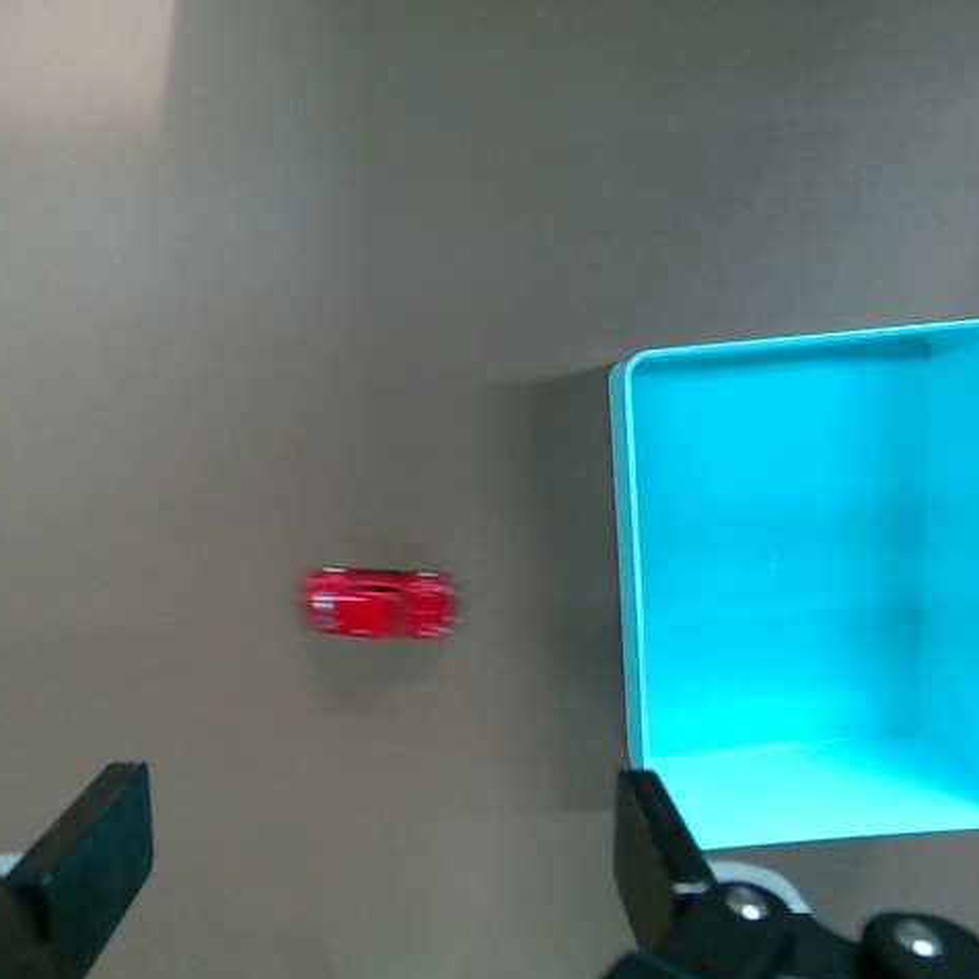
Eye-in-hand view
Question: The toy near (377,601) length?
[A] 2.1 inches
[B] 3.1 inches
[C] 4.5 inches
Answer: [C] 4.5 inches

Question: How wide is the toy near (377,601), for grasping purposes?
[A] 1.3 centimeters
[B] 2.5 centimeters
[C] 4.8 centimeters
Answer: [C] 4.8 centimeters

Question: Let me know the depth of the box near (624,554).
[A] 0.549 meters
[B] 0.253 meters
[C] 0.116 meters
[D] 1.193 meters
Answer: [A] 0.549 meters

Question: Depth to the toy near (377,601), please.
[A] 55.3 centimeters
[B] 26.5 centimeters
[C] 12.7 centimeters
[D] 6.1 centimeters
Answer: [A] 55.3 centimeters

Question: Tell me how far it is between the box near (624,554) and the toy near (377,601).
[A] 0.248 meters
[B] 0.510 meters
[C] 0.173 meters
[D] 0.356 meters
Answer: [C] 0.173 meters

